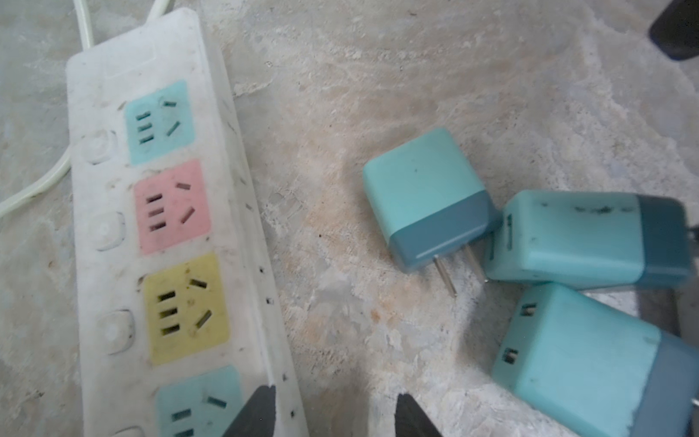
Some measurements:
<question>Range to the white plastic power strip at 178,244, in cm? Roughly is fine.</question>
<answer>11 cm</answer>
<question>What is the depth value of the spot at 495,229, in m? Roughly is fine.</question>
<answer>0.12 m</answer>
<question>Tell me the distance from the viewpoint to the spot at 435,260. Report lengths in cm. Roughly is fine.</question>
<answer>13 cm</answer>
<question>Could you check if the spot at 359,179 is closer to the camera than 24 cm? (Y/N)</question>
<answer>Y</answer>
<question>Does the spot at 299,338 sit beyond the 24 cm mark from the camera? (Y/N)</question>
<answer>N</answer>
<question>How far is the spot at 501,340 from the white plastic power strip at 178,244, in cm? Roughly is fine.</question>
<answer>14 cm</answer>
